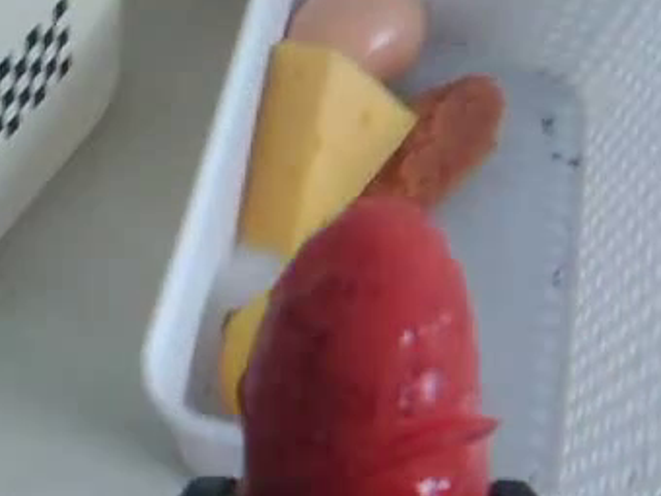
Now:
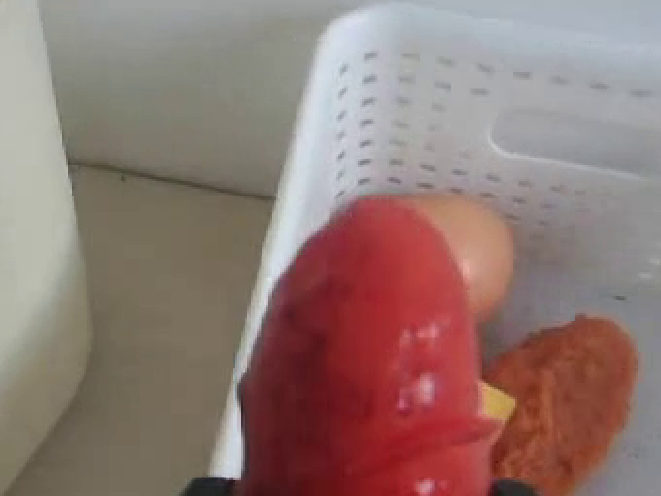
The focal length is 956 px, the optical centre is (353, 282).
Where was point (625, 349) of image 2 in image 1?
[495, 98]
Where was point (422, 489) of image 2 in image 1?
moved
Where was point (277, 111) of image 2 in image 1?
out of view
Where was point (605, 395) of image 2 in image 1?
[480, 121]
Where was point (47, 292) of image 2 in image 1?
[104, 4]
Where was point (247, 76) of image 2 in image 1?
out of view
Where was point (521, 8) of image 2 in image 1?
out of view
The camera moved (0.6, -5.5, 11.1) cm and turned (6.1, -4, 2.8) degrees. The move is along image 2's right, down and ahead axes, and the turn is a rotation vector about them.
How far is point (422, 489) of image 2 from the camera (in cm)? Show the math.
Match in image 1: it moved, so can't triangulate
Depth ≈ 9.0 cm
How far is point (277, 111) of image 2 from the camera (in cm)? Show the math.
Match in image 1: out of view, so can't triangulate
Depth ≈ 26.9 cm
